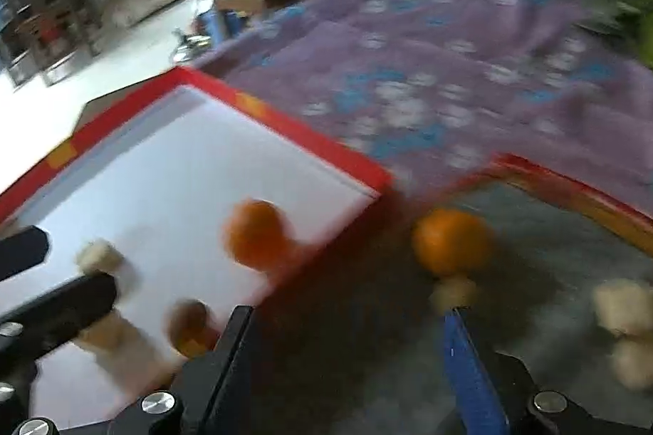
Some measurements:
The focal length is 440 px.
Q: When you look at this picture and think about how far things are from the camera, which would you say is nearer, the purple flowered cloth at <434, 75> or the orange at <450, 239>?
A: the orange
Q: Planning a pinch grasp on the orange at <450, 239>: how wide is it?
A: about 3.7 cm
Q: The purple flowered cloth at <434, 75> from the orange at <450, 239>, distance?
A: about 18.1 cm
